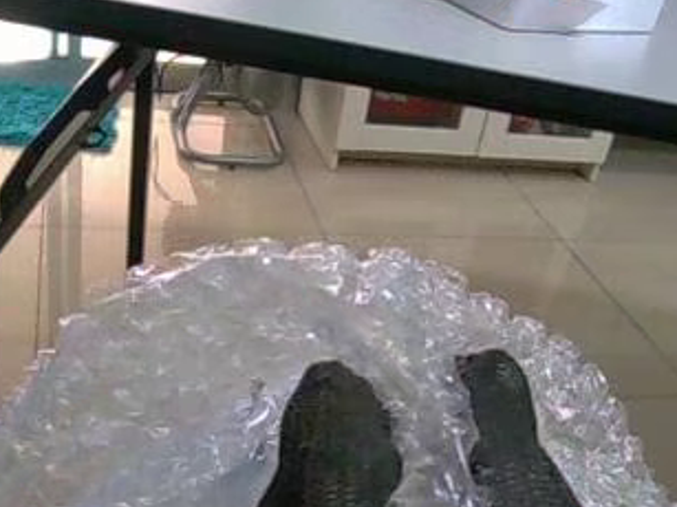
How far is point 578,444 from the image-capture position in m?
0.118

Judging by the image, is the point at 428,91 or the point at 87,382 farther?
the point at 428,91

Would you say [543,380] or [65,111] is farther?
[65,111]

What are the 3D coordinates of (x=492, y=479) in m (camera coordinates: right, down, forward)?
(0.013, 0.019, 0.074)

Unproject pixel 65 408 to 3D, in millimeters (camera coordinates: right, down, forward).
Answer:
(-41, 23, 131)

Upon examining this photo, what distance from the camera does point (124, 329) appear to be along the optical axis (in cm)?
13.7

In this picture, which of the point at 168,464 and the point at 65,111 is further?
the point at 65,111

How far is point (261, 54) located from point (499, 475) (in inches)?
18.93

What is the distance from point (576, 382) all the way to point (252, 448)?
0.162ft

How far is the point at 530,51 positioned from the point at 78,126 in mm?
385

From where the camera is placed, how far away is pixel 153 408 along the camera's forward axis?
11.9cm

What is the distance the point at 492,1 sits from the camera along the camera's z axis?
61.2cm

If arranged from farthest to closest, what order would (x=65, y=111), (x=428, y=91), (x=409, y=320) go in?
(x=65, y=111) > (x=428, y=91) > (x=409, y=320)

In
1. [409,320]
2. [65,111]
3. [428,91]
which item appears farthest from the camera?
[65,111]

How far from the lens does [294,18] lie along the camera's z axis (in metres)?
0.548

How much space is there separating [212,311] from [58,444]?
1.14 inches

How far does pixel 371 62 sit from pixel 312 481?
0.477 meters

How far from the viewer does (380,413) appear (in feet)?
0.280

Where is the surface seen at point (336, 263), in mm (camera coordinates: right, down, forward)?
(0, 2, 135)

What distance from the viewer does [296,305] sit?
0.122m

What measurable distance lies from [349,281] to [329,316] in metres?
0.011

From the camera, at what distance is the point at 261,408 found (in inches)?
4.28

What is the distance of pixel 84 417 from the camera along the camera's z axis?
0.126 metres
